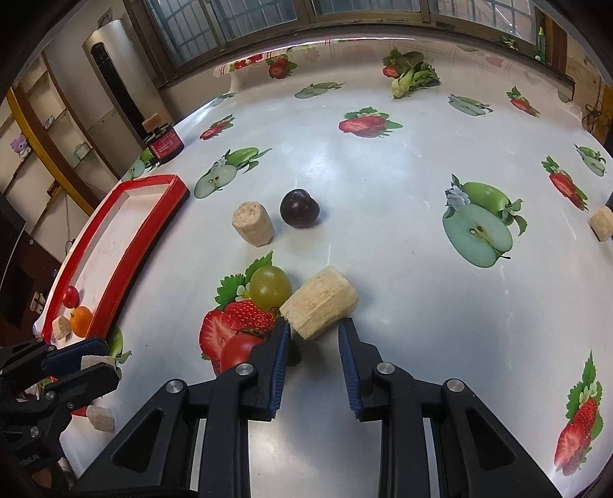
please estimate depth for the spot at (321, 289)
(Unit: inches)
about 4.8 inches

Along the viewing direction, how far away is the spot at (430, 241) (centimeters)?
about 14.6 centimeters

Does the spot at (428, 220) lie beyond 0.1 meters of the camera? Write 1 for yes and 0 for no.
1

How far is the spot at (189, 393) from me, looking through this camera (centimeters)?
about 6.6 centimeters

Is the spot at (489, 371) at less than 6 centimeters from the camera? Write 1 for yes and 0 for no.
0

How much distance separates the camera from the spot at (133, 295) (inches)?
about 7.2 inches

